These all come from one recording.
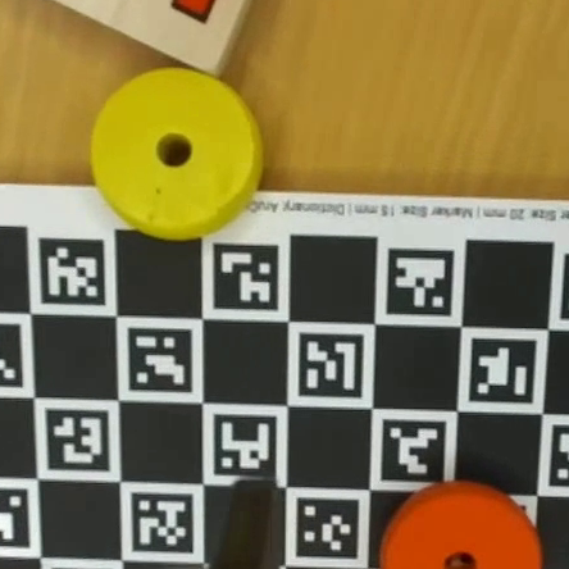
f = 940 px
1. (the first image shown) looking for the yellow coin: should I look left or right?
left
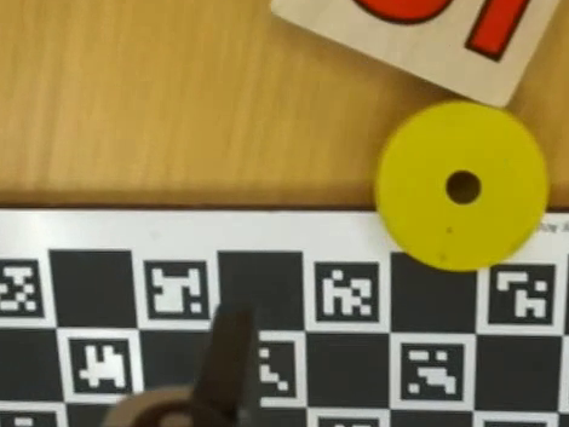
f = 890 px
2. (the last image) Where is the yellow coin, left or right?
right
